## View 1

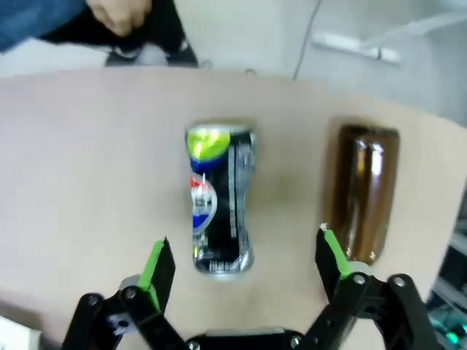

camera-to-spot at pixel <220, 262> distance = 192 millimetres
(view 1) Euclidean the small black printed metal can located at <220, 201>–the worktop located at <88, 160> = 128 millimetres
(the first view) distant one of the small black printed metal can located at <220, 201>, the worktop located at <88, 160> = the worktop
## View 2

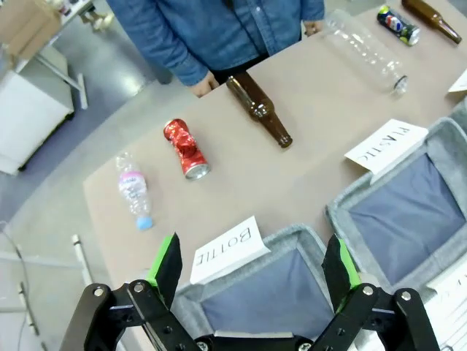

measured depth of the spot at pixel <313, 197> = 461 millimetres
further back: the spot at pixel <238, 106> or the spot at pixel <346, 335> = the spot at pixel <238, 106>
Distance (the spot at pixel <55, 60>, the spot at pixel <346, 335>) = 2953 millimetres
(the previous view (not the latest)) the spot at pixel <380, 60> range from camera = 1020 millimetres
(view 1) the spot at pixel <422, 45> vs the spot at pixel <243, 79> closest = the spot at pixel <243, 79>
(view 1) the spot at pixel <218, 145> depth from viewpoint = 172 millimetres
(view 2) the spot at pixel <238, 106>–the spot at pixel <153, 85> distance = 1512 millimetres
